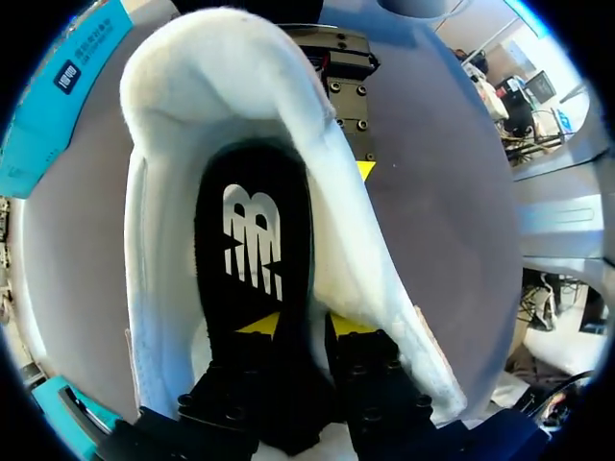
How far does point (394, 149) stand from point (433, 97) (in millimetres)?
115

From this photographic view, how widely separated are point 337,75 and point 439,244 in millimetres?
152

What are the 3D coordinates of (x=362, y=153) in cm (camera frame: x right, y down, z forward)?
(2.5, -3.7, 8.4)

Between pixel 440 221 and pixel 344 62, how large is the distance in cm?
14.7

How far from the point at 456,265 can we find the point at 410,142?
0.122 meters

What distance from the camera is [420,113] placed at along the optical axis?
0.155m

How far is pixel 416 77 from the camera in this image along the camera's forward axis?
0.158 meters

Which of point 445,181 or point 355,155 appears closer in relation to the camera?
point 355,155

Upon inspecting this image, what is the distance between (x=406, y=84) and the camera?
0.156 metres

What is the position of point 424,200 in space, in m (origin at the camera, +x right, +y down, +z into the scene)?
(0.100, -0.030, 0.150)

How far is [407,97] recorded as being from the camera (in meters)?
0.154

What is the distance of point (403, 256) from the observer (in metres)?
0.145

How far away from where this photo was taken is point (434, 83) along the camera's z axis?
16.2 cm

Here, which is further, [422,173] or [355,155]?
[422,173]

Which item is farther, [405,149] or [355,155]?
[405,149]

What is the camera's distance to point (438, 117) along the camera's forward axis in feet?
0.518

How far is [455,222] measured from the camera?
153mm

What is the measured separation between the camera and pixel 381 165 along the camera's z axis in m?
0.146

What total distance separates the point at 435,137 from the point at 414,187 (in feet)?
0.229

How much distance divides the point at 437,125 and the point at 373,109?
0.079m

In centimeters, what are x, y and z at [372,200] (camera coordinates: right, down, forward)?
(4.9, -2.6, 14.4)
